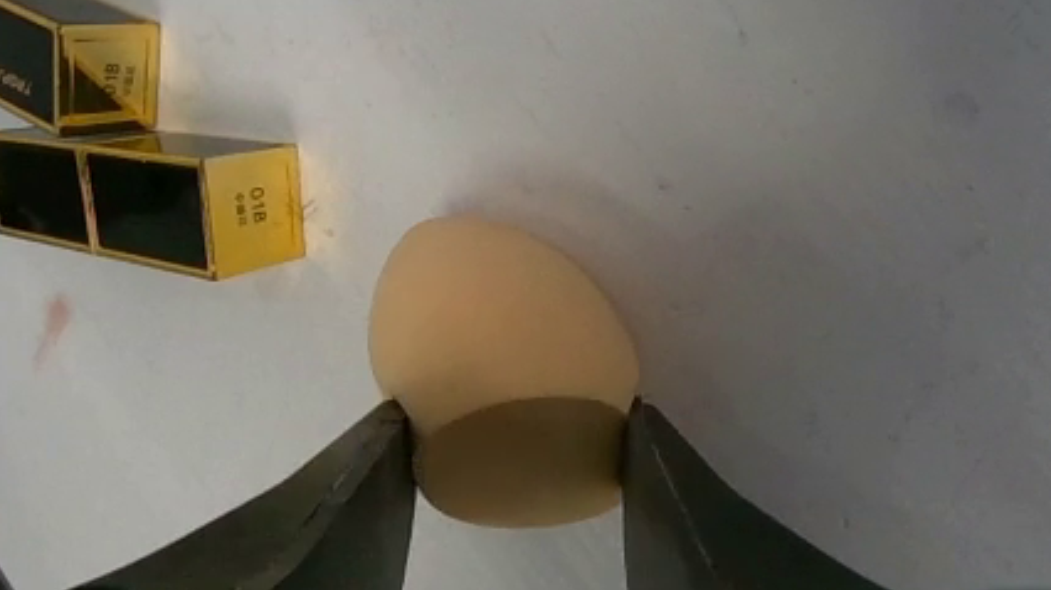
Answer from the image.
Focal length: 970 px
How far away from the viewer does the peach teardrop sponge sit? Use a full sentence.
The estimated depth of the peach teardrop sponge from the camera is 13.5 cm.

For a two-finger grasp, how wide is the peach teardrop sponge? Tell me briefly.
In reality, the peach teardrop sponge is 4.0 cm wide.

distance from camera to the white table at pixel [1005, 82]? Tell me briefly.
The depth of the white table is 11.8 cm.

